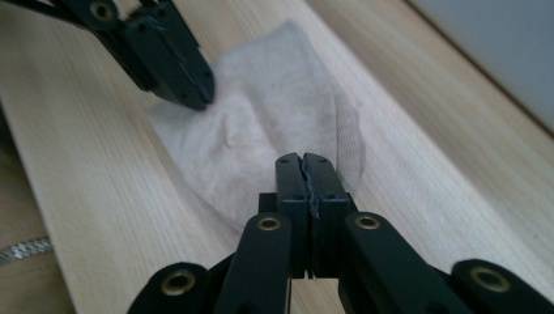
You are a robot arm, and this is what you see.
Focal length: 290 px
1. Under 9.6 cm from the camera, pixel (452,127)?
No
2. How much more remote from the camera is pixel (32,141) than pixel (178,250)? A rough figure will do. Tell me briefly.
Around 2 cm, I think.
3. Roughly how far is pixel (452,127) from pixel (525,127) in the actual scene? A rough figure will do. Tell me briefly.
Roughly 3 cm in a straight line.
